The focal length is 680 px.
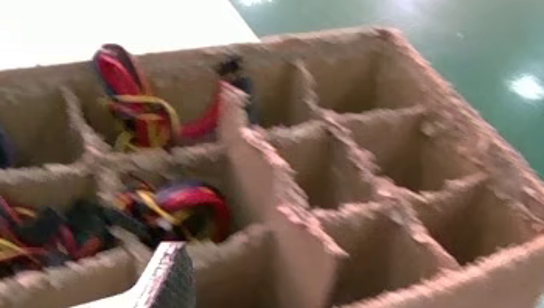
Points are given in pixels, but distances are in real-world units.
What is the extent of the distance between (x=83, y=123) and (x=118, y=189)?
60mm

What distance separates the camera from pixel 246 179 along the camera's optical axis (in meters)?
0.460

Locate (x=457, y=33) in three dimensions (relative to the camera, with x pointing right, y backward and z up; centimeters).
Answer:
(67.5, -243.6, 43.5)

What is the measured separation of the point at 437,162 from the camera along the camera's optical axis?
1.801 feet

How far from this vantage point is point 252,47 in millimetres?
550

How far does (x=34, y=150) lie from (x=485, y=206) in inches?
13.27

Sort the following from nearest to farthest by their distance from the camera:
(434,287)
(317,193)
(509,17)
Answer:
1. (434,287)
2. (317,193)
3. (509,17)

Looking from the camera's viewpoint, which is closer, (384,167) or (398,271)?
(398,271)

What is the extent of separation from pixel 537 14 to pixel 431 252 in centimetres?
246.2

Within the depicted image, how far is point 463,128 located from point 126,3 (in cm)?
66.1

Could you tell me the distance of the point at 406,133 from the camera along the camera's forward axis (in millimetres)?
555

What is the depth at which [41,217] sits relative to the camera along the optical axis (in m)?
0.411

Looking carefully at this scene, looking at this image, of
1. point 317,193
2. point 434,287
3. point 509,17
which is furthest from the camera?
point 509,17

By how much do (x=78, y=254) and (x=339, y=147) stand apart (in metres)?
0.203

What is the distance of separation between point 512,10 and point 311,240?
2.492 metres

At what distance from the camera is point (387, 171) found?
567mm

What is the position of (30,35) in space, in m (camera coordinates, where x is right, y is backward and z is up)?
(-0.311, -0.955, 0.152)

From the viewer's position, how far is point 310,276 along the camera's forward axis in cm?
39.0

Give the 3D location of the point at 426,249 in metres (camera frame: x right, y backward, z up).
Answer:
(0.103, -0.439, -0.063)

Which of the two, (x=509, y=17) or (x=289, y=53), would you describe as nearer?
(x=289, y=53)

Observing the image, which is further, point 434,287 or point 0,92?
point 0,92

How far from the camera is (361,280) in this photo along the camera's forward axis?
49.2 centimetres

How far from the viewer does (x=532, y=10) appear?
264.4 centimetres
